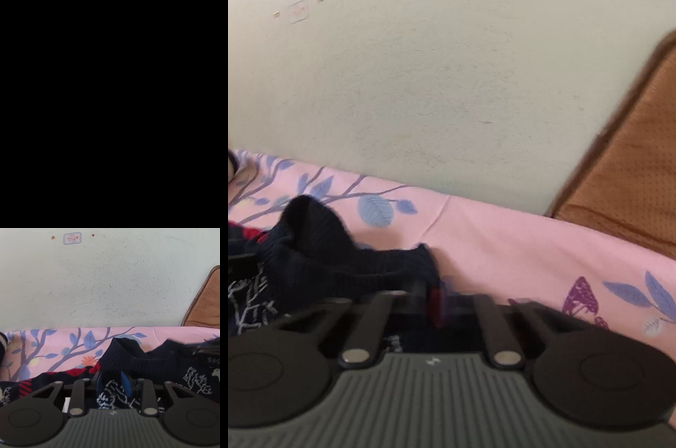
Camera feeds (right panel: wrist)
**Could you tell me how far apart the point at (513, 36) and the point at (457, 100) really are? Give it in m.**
0.066 m

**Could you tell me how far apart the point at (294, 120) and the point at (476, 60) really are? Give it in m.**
0.225 m

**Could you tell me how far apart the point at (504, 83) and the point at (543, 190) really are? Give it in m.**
0.088 m

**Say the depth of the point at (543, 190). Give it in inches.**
7.7 in

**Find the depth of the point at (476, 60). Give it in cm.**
15.0 cm

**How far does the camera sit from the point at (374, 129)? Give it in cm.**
21.9 cm

